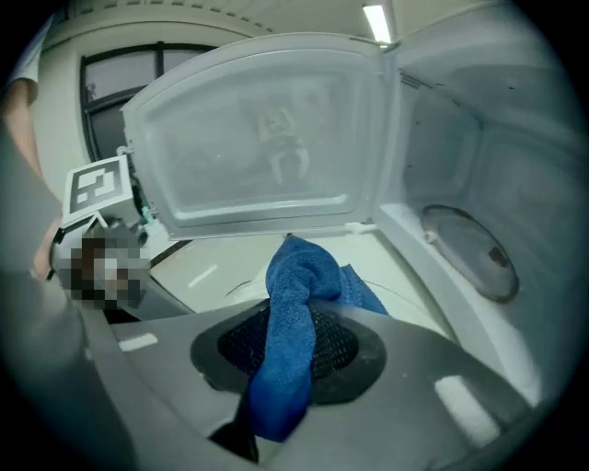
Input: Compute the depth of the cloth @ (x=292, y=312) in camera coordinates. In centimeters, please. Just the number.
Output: 7.8
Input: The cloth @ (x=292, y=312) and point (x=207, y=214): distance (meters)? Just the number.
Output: 0.187
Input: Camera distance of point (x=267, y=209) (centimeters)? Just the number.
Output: 18.7
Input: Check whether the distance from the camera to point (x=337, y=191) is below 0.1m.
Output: no
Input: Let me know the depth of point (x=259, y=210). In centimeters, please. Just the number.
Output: 18.8
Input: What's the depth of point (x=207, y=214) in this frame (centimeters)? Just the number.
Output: 19.2
